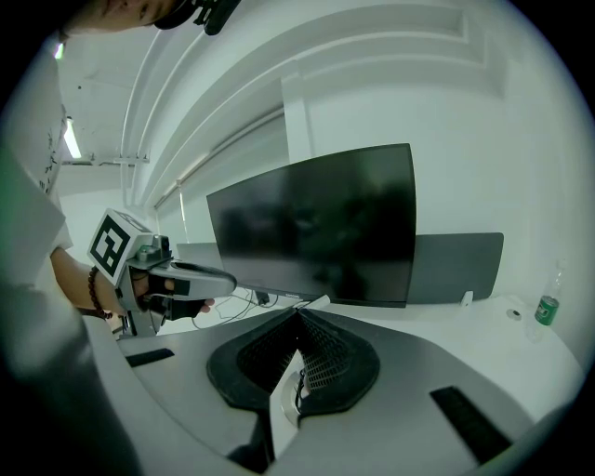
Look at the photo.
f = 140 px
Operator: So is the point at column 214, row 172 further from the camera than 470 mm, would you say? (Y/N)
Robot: Y
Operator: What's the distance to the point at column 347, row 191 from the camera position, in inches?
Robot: About 11 in.
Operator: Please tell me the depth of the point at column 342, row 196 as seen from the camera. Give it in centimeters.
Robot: Roughly 28 cm from the viewpoint.
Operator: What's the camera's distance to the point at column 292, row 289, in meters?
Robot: Close to 0.40 m.
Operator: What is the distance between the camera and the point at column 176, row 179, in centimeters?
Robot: The camera is 146 cm from the point at column 176, row 179.
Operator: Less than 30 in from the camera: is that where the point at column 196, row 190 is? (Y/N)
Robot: N
